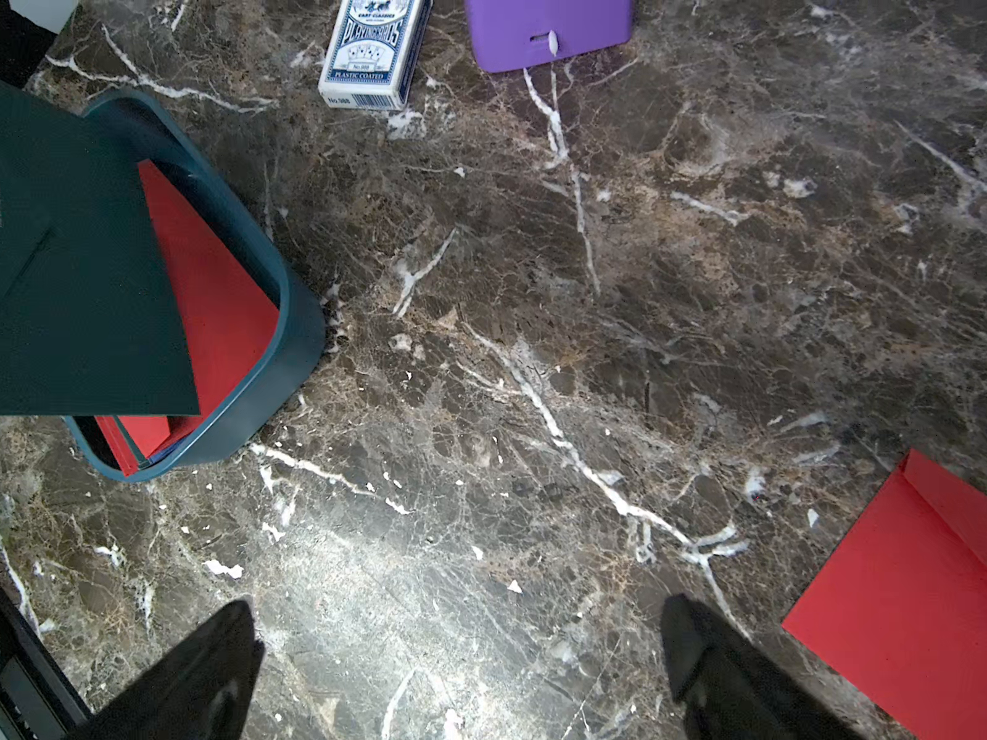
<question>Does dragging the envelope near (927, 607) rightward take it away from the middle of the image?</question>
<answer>yes</answer>
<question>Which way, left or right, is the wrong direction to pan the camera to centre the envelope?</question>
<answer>left</answer>
